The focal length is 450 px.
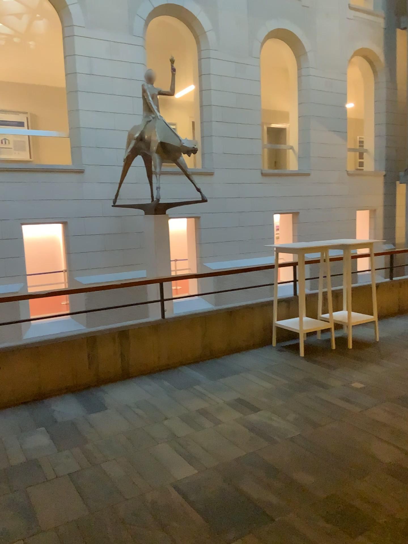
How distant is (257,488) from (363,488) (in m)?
0.59

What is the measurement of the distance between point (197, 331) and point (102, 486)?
2388 mm

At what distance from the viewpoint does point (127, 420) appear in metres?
3.43

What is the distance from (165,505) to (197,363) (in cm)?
243

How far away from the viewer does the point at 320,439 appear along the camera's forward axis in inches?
120

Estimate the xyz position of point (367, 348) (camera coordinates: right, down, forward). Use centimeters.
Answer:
(182, 91, 500)

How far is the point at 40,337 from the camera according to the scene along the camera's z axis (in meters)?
4.12

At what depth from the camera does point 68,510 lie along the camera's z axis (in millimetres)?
2414

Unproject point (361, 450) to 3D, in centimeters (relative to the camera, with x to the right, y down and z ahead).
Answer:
(101, 118, 288)

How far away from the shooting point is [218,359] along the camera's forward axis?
4965 mm

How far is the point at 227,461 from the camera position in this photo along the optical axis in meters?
2.83

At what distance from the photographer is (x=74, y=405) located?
3748 millimetres

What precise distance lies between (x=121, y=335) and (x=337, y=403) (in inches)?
82.3

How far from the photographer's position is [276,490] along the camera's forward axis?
2.51 metres

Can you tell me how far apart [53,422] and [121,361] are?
3.48 feet

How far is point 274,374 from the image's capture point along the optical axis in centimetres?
435

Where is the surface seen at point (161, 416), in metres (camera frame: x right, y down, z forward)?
(-0.32, 1.16, 3.49)
